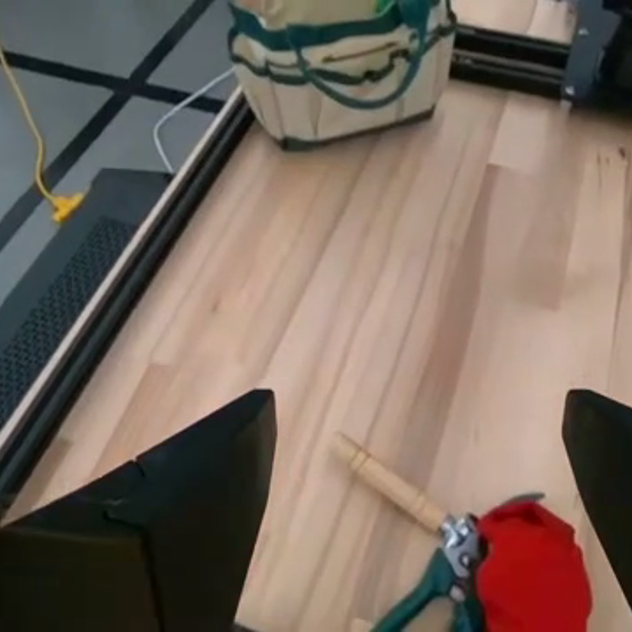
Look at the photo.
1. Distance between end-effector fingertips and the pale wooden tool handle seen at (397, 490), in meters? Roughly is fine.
Approximately 0.29 meters.
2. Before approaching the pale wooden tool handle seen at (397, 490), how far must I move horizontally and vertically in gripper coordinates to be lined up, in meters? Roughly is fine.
Right: 0.01 meters; down: 0.18 meters.
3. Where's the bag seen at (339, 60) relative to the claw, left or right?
Left.
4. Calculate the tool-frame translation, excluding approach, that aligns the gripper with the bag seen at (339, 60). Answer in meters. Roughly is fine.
Left: 0.04 meters; up: 0.10 meters.
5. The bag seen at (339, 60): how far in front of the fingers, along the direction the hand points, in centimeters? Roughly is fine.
Approximately 42 centimeters.
